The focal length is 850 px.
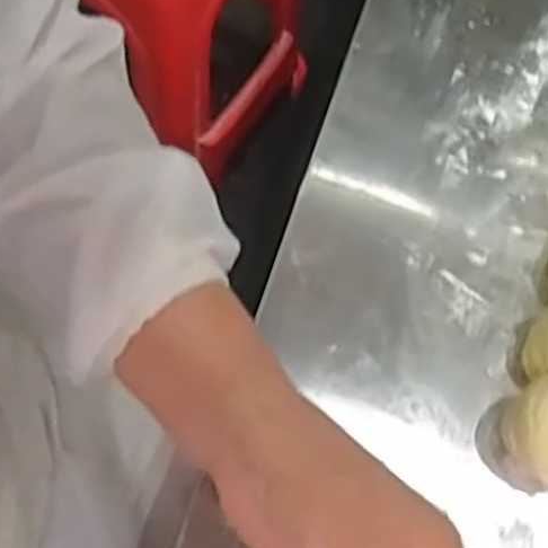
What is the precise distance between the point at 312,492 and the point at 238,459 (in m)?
0.033

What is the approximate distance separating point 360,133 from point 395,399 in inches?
6.47

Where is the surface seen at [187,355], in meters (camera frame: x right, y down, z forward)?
(-0.035, 0.033, 0.343)

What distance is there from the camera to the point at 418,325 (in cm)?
47.5

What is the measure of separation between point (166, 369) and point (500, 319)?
0.708 feet

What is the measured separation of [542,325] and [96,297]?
9.53 inches

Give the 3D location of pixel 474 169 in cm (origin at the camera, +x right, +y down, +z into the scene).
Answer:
(11.9, -6.1, 52.1)

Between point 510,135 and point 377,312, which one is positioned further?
point 510,135

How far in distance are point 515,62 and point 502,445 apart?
0.250 m

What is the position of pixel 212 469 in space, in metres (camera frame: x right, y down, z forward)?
(-0.026, 0.082, 0.350)

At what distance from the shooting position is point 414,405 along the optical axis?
1.503 ft

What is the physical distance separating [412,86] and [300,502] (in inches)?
12.18

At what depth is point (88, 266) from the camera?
0.337 metres

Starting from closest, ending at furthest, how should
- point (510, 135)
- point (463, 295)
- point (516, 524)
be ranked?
point (516, 524) < point (463, 295) < point (510, 135)

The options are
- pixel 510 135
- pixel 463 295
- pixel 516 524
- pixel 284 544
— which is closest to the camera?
pixel 284 544

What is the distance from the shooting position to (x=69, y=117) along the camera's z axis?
361 mm

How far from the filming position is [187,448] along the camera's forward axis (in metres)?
0.358

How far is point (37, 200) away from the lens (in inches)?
13.50

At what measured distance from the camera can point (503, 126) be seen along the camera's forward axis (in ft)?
1.761

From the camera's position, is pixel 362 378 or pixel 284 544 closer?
pixel 284 544

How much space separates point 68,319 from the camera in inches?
13.57

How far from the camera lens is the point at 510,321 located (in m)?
0.481
